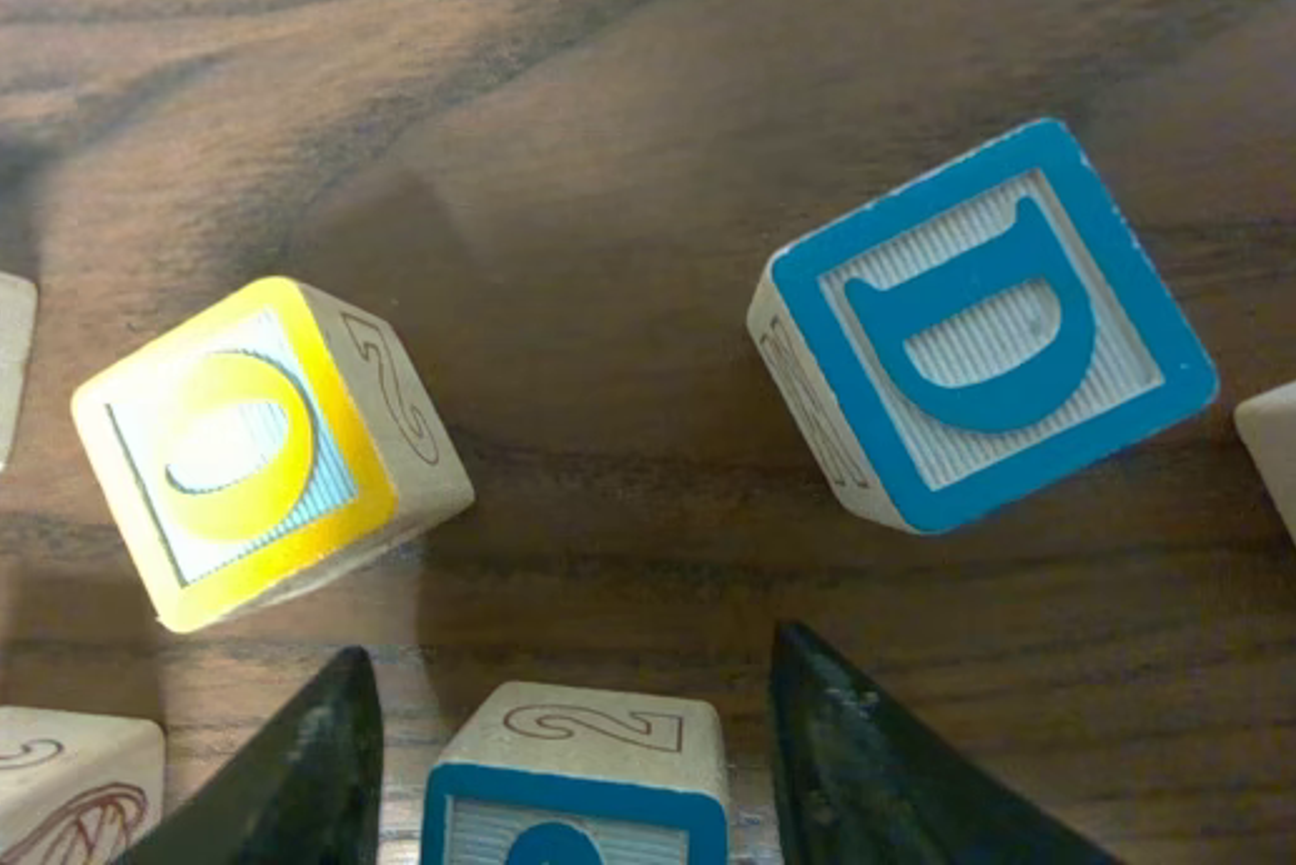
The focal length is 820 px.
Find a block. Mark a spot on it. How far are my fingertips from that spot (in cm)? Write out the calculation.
Where the fingertips would meet: at (549, 709), depth ≈ 9.5 cm
Block: at (968, 327), depth ≈ 7.4 cm
Ahead = object depth - fingertip depth = 7.4 - 9.5 = -2.1 cm
Right of the fingertips ≈ 3.9 cm
Down from the fingertips ≈ -4.2 cm
Straight-line distance = √(ahead² + right² + down²) = √((-2.1)² + 3.9² + (-4.2)²) = 6.1 cm
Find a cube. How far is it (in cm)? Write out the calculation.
Position in the image: (577, 775)
Opposite edges: (432, 773), (723, 773)
Size in the image = 723 - 432 = 291 px
True size ≈ 2.9 cm
Depth = focal length · true size / size in the image = 820 · 2.9 / 291 = 8.2 cm
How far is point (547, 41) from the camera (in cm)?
11.5
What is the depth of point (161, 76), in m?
0.12
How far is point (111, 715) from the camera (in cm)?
11.9
